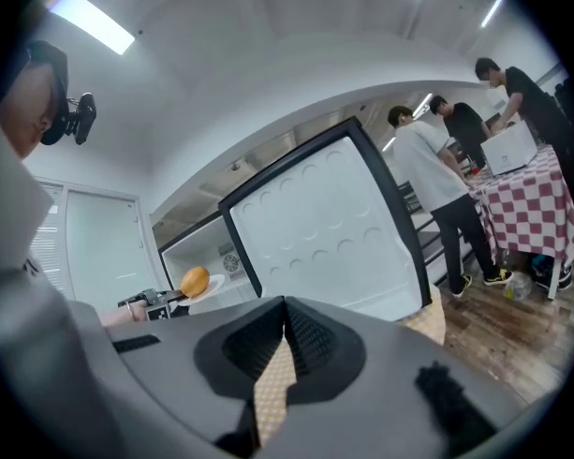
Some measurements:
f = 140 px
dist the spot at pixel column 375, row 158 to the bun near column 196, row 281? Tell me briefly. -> Roughly 18.8 in.
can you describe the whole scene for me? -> a camera above a grey gripper looks out at a tilted, open white door with a dark edge, and a round orange-brown item sits on a white plate held by another gripper to its left. on the right, three people stand around a table with a checkered cloth and a white box on it. the room has white walls, a wood-look floor and bright ceiling lights.
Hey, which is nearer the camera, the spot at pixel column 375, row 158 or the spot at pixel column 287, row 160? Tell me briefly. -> Closer: the spot at pixel column 375, row 158
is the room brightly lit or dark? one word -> bright
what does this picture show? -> a wide-angle view past a gripper's dark fingers toward an open white appliance door with a dark rim, with people gathered at a table on the right.
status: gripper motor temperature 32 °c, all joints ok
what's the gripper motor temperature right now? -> 32 °c
